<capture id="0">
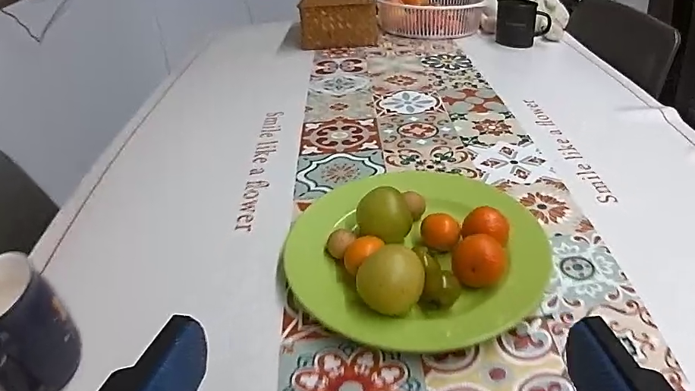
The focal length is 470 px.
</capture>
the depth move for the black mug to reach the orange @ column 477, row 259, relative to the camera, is closer
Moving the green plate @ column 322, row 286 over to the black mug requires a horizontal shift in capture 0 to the right.
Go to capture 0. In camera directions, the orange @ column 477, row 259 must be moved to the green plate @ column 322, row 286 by 117 mm to the left, 22 mm down and 9 mm forward.
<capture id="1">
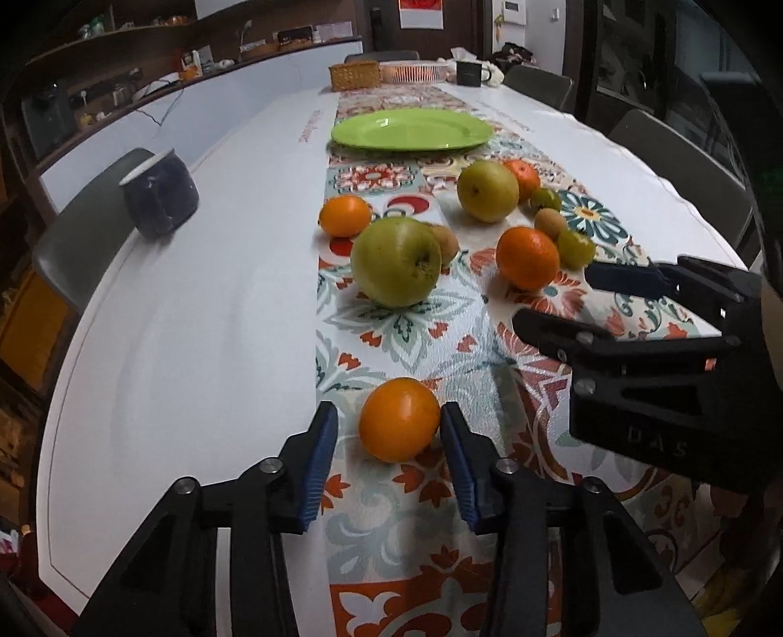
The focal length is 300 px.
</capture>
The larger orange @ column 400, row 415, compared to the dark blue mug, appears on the right side in the image.
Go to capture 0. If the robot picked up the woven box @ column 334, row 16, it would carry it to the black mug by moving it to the right in the frame.
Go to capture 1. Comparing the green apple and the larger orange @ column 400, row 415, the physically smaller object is the larger orange.
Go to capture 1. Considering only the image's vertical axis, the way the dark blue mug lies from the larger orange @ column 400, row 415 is up.
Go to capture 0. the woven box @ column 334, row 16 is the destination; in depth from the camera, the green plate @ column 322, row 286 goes farther
